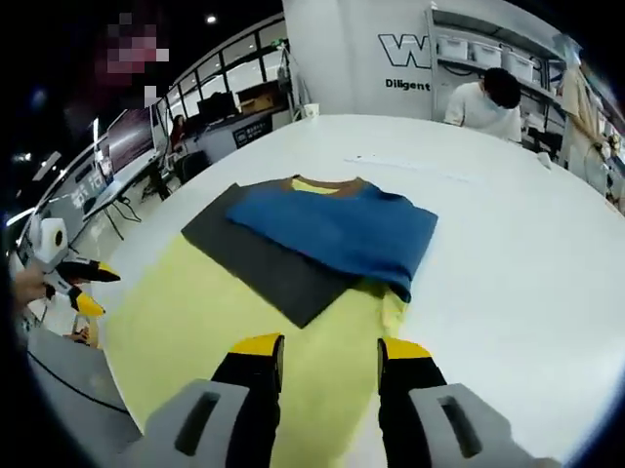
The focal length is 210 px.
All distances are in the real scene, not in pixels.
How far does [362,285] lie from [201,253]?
22.0 cm

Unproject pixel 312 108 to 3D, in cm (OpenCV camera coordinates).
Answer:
(-5.4, -62.2, 80.3)

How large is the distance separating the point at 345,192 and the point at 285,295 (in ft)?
0.588

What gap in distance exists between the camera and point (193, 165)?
1.987 m

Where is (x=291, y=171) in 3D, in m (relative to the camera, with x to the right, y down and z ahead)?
(-0.067, -0.152, 0.411)

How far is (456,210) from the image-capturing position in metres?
0.257

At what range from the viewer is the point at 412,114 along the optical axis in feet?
6.333

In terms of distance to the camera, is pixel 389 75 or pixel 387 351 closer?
pixel 387 351

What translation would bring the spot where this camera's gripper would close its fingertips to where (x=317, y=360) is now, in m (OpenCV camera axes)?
(-0.016, 0.037, 0.017)

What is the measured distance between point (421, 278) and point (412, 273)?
1.9 centimetres

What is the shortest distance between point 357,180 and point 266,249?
0.573 feet

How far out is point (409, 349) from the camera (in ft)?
0.287

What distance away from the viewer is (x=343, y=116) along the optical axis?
828mm

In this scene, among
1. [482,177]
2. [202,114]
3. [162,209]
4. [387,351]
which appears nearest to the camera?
[387,351]

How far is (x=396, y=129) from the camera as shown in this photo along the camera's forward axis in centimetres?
59.0

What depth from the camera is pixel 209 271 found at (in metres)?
0.229

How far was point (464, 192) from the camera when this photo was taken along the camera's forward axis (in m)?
0.286

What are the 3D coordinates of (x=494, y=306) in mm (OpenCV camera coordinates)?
(171, 63, 146)

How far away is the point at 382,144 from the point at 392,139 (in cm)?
5.7

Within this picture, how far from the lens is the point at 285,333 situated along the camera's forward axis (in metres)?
0.165

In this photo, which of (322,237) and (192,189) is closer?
(322,237)

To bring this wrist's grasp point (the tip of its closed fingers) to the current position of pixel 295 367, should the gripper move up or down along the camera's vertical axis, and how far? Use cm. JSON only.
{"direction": "down", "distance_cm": 4.4}

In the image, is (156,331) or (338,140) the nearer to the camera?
(156,331)

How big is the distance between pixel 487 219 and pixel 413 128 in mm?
526

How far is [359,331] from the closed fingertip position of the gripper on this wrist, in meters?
0.039

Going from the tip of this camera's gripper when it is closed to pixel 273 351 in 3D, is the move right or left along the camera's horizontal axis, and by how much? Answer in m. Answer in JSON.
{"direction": "left", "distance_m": 0.034}

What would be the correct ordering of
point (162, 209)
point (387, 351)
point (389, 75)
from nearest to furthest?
point (387, 351) → point (162, 209) → point (389, 75)
